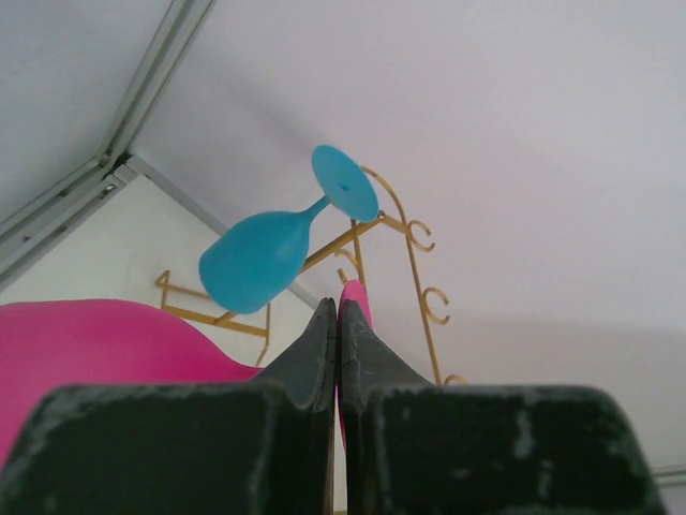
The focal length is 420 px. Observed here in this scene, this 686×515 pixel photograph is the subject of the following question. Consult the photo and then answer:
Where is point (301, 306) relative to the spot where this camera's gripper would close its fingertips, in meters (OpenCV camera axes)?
(-0.075, 0.065, 0.579)

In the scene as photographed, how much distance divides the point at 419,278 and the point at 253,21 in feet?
1.41

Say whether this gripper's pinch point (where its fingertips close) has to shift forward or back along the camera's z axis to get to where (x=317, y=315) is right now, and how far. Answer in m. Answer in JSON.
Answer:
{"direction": "back", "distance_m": 0.024}

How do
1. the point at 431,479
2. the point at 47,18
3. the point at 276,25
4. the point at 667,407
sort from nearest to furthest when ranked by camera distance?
1. the point at 431,479
2. the point at 47,18
3. the point at 276,25
4. the point at 667,407

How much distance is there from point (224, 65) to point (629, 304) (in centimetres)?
66.2

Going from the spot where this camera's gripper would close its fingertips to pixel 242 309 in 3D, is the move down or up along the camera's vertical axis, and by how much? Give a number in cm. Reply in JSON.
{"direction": "down", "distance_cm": 3.1}

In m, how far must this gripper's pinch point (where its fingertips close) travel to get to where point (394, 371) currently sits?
0.07

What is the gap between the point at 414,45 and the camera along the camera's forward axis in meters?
0.46

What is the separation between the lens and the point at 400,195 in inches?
23.09

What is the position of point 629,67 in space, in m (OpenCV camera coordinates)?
(0.290, -0.196, 0.422)

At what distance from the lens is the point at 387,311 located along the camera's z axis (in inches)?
29.22

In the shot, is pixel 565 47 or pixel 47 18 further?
pixel 565 47

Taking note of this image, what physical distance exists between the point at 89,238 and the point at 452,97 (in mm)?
485

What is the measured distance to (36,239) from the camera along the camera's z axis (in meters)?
0.50

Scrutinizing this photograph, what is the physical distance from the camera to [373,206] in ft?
1.17

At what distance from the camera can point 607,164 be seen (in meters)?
0.49

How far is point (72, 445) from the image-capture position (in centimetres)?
3.1

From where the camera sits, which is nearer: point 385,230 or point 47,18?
point 47,18

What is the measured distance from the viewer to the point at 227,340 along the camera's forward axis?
60.0 cm

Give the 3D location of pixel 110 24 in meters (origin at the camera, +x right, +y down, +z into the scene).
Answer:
(-0.216, -0.215, 0.378)

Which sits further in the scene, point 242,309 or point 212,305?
point 212,305

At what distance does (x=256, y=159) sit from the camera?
60.3cm

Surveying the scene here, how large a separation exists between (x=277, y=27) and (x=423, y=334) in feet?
1.77

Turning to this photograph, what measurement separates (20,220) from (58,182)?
73 mm

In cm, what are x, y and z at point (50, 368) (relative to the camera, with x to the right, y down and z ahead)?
(-11.0, 4.1, 15.4)

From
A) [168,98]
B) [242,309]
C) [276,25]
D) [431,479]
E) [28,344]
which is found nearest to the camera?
[431,479]

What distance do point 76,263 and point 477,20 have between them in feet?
1.76
